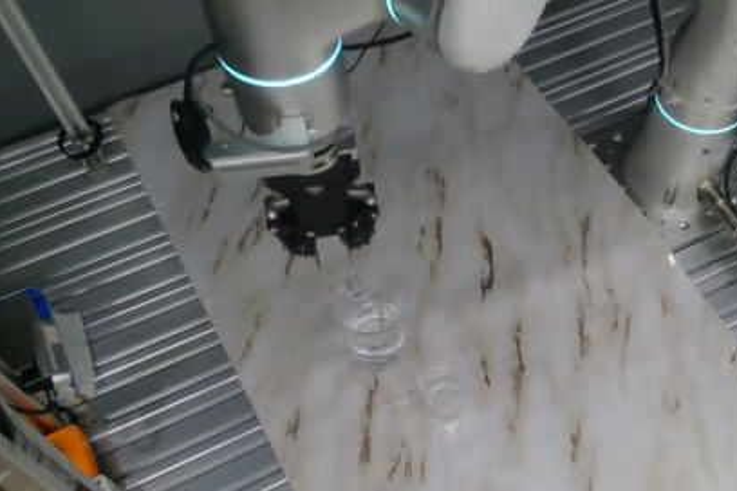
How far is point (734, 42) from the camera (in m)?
0.94
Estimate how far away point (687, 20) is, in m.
0.98
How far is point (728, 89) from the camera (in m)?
1.01
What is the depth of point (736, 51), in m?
0.96
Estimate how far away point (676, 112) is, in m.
1.07
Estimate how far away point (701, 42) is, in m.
0.97
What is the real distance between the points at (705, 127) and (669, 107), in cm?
5.3
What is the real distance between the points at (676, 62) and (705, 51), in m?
0.05
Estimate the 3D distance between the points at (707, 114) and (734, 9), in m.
0.18
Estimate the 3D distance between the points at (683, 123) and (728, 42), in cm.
14.8
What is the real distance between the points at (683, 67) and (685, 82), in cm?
1.9
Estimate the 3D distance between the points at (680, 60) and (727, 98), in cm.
7.6
